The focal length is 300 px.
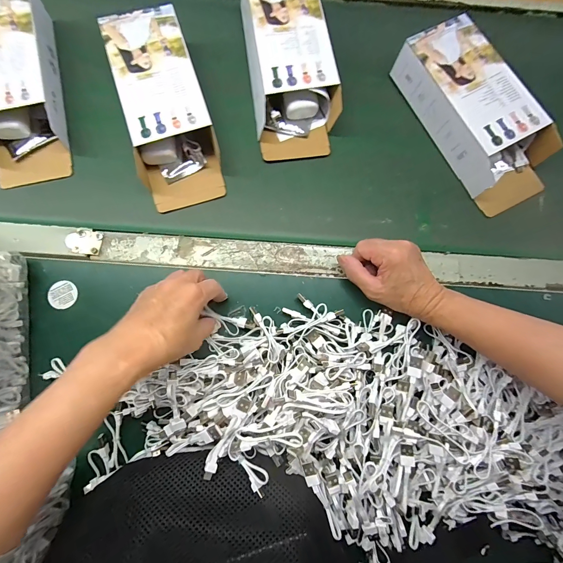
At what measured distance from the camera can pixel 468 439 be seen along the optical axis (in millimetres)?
302

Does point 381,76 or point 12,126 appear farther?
point 381,76

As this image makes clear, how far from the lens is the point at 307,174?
41.6cm

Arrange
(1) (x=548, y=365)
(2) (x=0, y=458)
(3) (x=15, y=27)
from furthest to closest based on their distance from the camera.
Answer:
(3) (x=15, y=27), (1) (x=548, y=365), (2) (x=0, y=458)

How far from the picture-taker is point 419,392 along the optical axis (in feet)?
1.104

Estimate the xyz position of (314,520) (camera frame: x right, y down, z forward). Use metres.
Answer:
(0.033, 0.238, 0.292)

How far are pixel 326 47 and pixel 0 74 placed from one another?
1.332ft

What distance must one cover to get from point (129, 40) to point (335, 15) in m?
0.311

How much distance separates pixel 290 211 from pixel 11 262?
336 millimetres

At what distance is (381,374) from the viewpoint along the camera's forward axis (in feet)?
1.077

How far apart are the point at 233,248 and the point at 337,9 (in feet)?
1.375

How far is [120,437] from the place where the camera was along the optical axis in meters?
0.327

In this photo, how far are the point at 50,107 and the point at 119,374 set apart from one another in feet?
1.208

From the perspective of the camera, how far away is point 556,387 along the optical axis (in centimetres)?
26.0

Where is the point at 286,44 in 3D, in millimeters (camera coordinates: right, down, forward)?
(5, -308, 396)

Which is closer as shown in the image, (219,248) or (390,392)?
(390,392)

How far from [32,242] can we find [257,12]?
41.7 cm

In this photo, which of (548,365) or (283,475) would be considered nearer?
(548,365)

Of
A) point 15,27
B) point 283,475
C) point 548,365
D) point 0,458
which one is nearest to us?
point 0,458

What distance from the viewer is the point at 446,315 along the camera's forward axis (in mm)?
317

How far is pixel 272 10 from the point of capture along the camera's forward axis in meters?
0.403

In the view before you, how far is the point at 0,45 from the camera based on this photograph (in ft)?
1.213

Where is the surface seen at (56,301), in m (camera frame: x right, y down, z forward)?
(-0.273, 0.024, 0.352)
